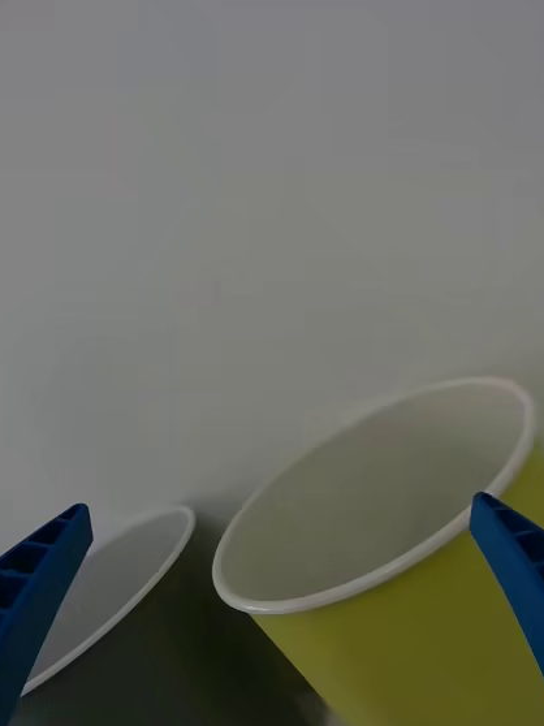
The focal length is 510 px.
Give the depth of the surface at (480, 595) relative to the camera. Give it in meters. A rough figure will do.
about 0.21 m
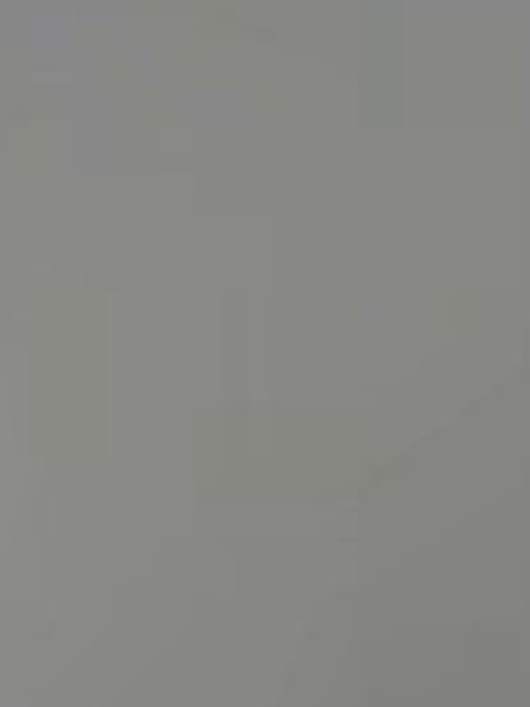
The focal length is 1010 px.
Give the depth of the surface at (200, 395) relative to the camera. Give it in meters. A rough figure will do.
about 0.38 m
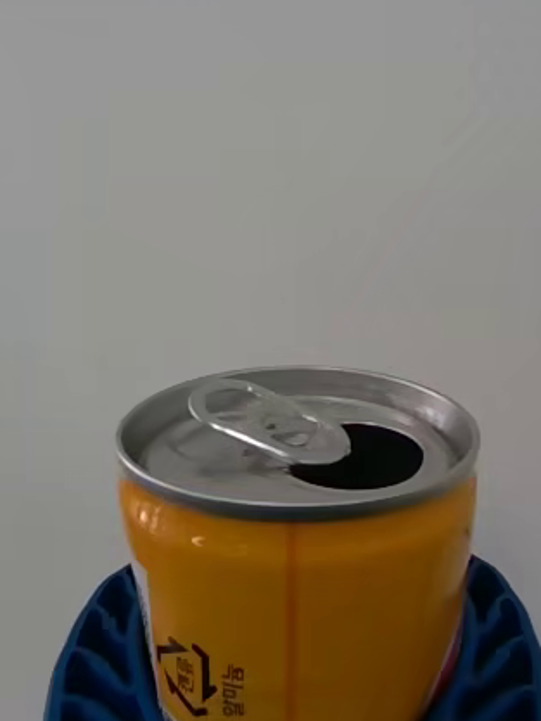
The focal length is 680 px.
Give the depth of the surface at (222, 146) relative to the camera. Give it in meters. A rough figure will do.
about 0.22 m
